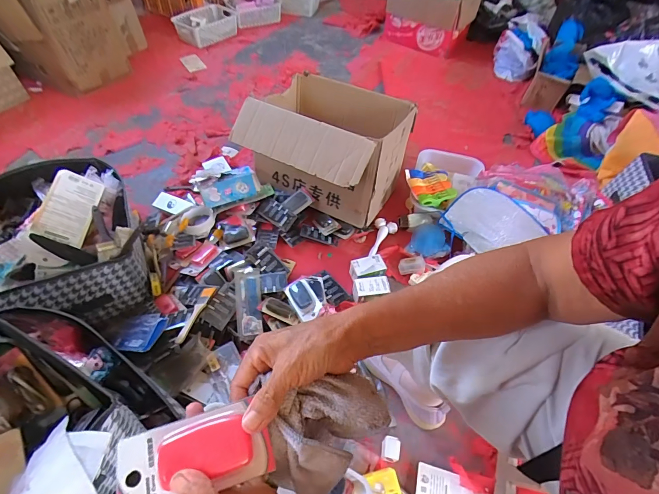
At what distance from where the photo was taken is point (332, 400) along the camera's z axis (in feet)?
0.923

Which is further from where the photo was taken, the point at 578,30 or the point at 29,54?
the point at 578,30

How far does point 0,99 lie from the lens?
4.150ft

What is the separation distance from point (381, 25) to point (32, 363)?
195.6 cm

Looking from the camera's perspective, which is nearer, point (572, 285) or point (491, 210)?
point (572, 285)

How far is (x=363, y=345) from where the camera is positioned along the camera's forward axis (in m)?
0.301

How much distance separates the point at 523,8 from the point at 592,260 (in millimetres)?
2513

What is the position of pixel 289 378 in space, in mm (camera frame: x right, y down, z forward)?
(-32, 103, 270)

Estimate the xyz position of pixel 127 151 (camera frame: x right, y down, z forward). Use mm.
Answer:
(-668, -317, 1138)

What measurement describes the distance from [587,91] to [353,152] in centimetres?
117.9

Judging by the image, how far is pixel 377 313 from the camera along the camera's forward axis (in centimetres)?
30.2

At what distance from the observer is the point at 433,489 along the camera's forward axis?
629mm

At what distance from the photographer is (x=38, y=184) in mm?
889

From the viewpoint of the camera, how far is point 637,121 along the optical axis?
1.149 metres

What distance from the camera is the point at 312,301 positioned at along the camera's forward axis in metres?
0.781

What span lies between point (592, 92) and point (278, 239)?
136.2 centimetres

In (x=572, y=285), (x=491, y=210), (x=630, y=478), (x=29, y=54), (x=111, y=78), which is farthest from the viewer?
(x=111, y=78)

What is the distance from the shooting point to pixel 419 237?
939 mm

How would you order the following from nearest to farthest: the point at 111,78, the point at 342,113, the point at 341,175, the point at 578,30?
the point at 341,175, the point at 342,113, the point at 111,78, the point at 578,30

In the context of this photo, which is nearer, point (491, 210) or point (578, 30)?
point (491, 210)

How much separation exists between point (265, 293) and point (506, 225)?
0.659 metres

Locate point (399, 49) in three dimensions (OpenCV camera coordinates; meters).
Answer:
(0.357, -1.009, 1.756)

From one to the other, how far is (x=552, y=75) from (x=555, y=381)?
1528 mm
